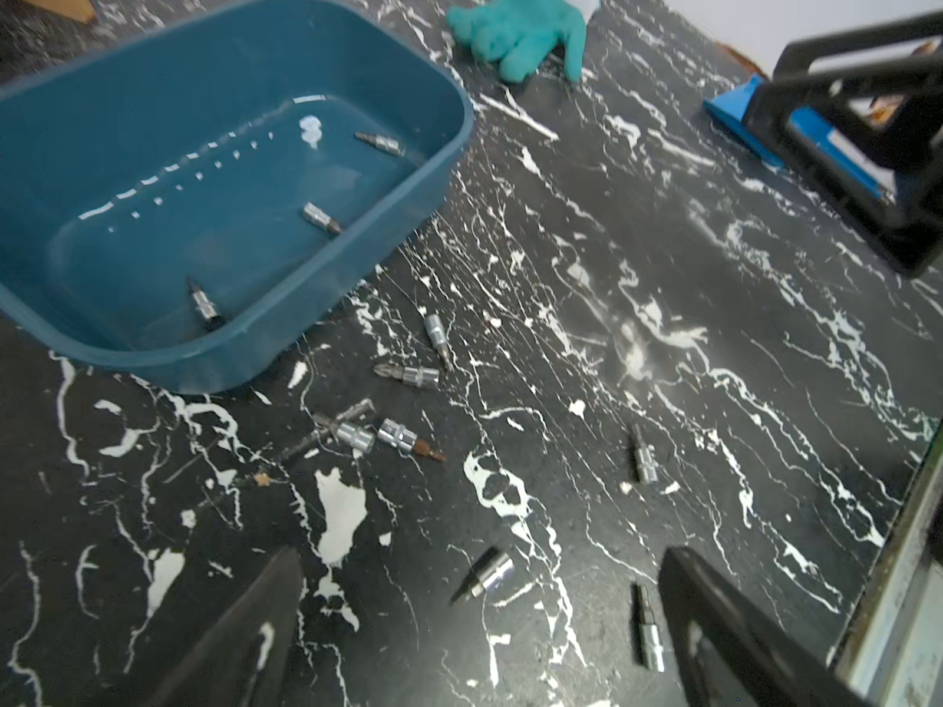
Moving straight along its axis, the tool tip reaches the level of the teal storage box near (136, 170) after 19.4 centimetres.
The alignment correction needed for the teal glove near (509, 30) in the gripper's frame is 2.5 centimetres to the right and 16.9 centimetres up.
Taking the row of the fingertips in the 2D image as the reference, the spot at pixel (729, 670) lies below it.
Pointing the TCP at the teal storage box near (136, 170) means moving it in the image up.
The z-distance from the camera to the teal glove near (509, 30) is 38.0 centimetres.
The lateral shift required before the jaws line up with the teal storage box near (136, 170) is 20.8 centimetres to the left.
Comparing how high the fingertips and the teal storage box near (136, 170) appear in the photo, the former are lower.
